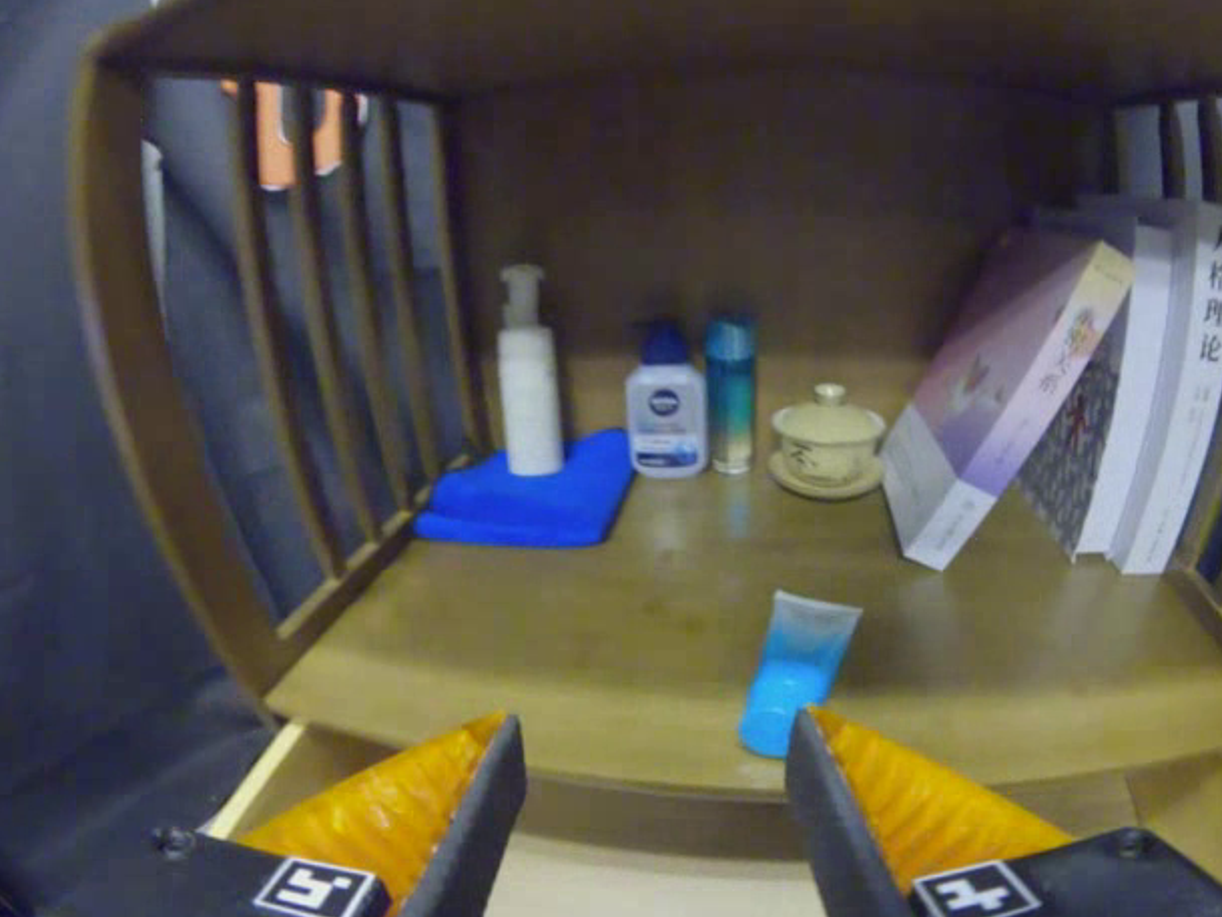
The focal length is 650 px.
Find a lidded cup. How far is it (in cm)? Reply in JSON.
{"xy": [829, 440], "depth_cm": 43.5}
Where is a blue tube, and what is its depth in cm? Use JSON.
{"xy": [795, 671], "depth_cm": 26.1}
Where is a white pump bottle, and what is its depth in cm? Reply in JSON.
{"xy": [526, 378], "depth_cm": 48.0}
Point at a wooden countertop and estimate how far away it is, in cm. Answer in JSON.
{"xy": [574, 639], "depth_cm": 33.3}
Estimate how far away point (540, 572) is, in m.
0.396
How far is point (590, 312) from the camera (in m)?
0.502
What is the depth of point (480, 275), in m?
0.496
